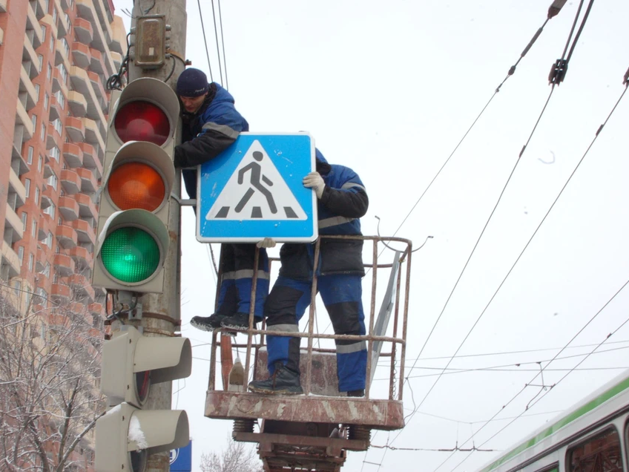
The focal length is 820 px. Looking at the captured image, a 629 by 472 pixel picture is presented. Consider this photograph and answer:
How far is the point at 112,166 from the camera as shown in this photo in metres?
3.59

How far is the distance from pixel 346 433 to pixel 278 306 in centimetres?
111

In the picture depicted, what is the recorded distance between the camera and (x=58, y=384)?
2613 cm

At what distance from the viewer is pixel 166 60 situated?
4.31 m

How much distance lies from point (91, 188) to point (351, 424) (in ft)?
228

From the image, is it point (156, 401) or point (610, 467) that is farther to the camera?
point (610, 467)

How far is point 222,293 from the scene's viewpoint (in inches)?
236

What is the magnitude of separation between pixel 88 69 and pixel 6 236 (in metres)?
26.7

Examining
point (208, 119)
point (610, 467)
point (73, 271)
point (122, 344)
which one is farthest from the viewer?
point (73, 271)

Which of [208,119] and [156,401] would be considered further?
[208,119]

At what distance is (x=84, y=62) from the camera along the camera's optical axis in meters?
70.1

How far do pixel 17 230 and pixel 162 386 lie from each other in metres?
50.3

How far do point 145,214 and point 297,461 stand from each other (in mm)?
3598

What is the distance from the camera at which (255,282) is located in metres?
5.63

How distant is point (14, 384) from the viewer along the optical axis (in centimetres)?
2496

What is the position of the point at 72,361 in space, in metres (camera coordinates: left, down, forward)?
(8.16, 4.21, 27.44)

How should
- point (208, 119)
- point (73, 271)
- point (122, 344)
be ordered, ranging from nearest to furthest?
point (122, 344), point (208, 119), point (73, 271)

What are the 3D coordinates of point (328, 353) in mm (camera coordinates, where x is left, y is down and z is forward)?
(-128, 1044, 7251)

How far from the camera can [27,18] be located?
54048 mm

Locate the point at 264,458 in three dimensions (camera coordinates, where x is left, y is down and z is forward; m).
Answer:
(0.39, 1.75, 6.42)

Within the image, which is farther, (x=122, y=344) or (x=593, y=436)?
(x=593, y=436)

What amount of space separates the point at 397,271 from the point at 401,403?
1.05 metres

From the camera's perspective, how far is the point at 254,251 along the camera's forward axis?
19.0ft
